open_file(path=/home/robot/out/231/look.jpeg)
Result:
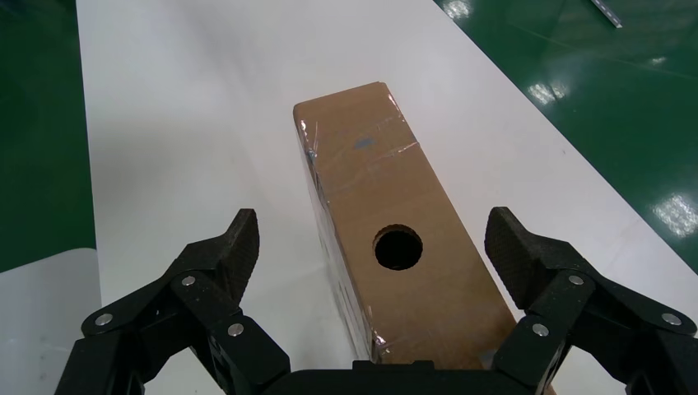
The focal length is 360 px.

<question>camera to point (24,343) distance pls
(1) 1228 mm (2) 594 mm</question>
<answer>(2)</answer>
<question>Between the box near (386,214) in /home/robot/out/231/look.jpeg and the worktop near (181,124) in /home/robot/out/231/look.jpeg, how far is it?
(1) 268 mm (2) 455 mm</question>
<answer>(2)</answer>
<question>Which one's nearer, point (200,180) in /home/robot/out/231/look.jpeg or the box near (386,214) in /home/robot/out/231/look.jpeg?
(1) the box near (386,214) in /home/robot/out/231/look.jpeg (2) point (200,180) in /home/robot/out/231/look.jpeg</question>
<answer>(1)</answer>
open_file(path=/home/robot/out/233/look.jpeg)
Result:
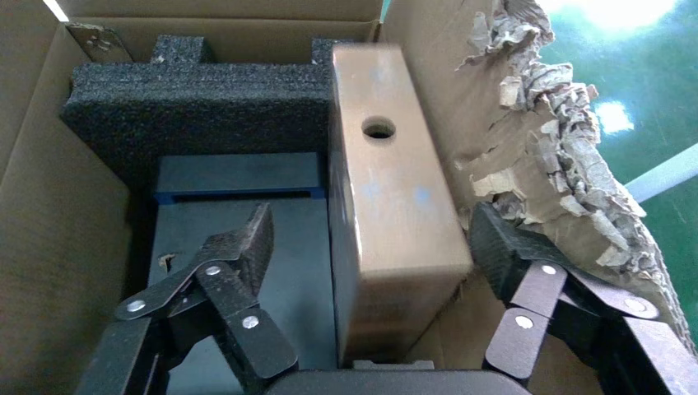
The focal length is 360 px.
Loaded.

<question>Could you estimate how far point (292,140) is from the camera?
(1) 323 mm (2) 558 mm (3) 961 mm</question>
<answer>(1)</answer>
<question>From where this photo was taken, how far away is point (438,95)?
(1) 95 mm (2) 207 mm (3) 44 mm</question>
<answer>(2)</answer>
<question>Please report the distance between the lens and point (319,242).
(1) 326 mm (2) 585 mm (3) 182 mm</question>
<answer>(1)</answer>
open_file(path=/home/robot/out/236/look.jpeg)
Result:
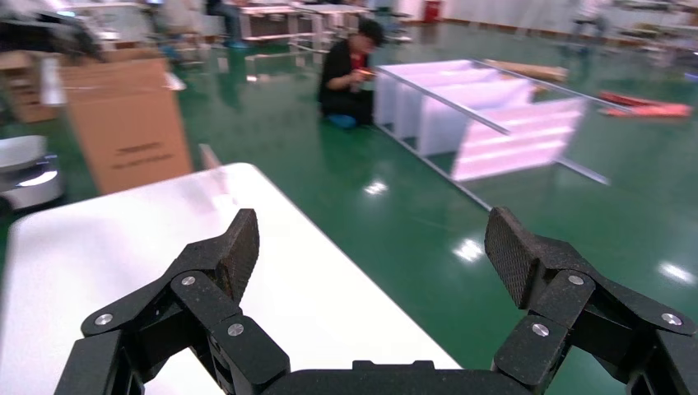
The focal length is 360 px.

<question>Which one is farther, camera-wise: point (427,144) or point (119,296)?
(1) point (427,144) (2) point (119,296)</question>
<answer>(1)</answer>
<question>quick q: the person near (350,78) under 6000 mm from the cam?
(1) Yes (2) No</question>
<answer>(1)</answer>
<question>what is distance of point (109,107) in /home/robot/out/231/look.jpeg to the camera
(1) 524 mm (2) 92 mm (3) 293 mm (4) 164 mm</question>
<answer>(1)</answer>
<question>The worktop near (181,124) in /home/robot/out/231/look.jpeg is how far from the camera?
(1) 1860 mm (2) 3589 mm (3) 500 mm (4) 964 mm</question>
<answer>(3)</answer>
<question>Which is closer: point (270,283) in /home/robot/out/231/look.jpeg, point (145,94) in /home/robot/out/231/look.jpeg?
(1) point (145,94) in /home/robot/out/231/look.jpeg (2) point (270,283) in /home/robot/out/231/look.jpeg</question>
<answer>(2)</answer>
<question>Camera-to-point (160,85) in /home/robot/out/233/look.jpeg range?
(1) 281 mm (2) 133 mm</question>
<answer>(1)</answer>
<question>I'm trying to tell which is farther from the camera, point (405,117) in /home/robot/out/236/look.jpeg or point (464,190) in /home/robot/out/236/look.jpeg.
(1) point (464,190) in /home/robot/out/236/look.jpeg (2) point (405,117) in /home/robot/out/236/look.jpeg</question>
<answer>(2)</answer>
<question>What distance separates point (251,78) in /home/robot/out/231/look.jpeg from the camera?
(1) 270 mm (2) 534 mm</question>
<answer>(2)</answer>
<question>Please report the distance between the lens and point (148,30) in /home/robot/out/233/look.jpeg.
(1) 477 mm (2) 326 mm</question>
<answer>(2)</answer>
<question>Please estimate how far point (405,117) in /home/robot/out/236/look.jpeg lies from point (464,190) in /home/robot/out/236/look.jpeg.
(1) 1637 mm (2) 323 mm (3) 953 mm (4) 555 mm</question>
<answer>(3)</answer>
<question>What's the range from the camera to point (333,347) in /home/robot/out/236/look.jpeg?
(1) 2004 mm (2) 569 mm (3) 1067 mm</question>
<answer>(2)</answer>
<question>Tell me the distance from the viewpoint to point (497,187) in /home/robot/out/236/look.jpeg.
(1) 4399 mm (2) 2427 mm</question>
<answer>(2)</answer>
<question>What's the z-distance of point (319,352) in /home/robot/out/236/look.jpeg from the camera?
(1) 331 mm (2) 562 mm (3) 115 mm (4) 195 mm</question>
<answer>(2)</answer>
